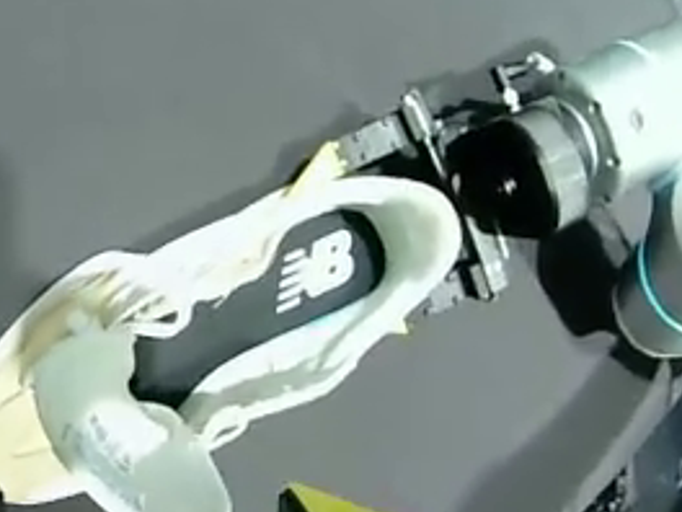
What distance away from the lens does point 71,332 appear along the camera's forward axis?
22.0 centimetres

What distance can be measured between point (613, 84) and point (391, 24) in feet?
0.586

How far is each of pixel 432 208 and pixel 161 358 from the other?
16.5 centimetres

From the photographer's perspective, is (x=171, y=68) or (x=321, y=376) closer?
(x=321, y=376)

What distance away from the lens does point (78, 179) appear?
0.289 m

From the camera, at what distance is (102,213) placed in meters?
0.295

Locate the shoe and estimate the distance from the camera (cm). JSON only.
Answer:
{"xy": [213, 334], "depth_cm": 29.2}

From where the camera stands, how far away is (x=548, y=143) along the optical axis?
264 millimetres

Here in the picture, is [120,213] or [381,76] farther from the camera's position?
[381,76]

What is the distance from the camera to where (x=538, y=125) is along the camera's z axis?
0.885 feet

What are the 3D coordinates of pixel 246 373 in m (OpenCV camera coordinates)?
(-0.050, 0.064, 0.290)

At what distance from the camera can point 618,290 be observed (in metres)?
0.434

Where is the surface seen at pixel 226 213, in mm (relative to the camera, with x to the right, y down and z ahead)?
(-71, -27, 334)

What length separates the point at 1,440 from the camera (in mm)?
209

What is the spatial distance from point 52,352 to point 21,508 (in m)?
0.135

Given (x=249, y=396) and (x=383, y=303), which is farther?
(x=383, y=303)

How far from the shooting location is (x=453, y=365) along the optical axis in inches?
16.50

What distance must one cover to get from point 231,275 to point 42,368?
0.093m
